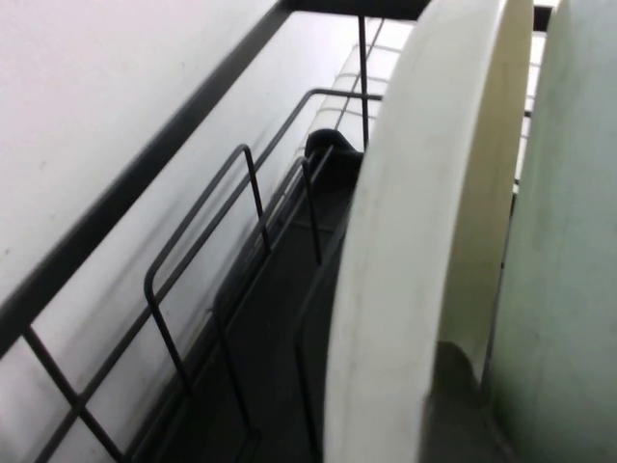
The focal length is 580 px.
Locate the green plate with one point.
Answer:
[569, 242]

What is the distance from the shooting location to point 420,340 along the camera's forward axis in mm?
102

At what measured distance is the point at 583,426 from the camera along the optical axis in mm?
92

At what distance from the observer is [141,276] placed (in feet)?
0.810

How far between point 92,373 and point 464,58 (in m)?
0.185

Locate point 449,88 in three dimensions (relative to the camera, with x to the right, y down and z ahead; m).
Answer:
(0.027, -0.029, 0.115)

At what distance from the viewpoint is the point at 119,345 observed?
23.7cm

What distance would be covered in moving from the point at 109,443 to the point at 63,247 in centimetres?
9.1

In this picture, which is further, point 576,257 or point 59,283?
point 59,283

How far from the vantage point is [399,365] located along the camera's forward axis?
4.04 inches

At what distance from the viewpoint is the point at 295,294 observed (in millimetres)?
320

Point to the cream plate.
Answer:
(415,242)

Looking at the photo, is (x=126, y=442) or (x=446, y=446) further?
(x=126, y=442)

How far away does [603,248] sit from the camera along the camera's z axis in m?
0.091

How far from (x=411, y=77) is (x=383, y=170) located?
0.070 feet

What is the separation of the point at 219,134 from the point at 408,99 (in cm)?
17.5

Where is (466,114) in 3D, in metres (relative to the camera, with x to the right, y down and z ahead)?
(0.029, -0.023, 0.109)

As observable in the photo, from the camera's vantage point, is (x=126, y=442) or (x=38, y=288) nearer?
(x=38, y=288)

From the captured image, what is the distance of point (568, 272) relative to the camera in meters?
0.094
